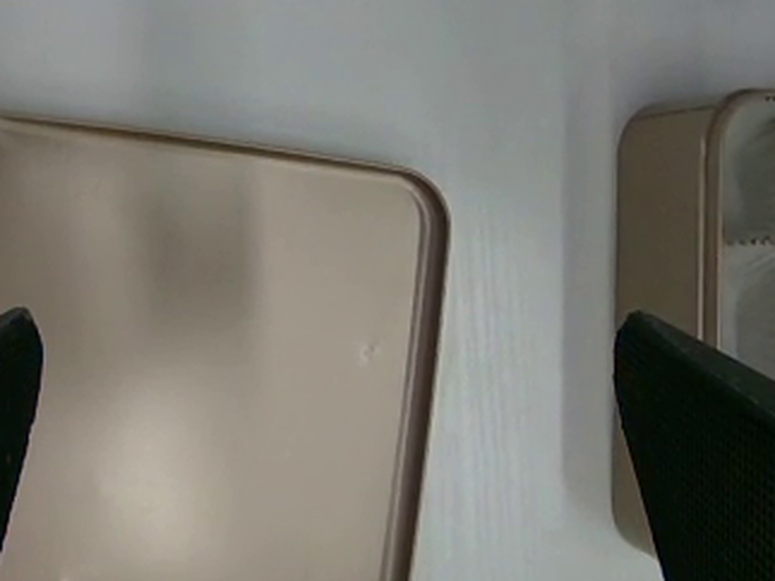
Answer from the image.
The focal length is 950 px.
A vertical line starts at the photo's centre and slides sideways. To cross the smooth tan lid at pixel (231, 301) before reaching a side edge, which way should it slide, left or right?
Left.

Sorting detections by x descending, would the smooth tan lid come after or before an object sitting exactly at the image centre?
After.

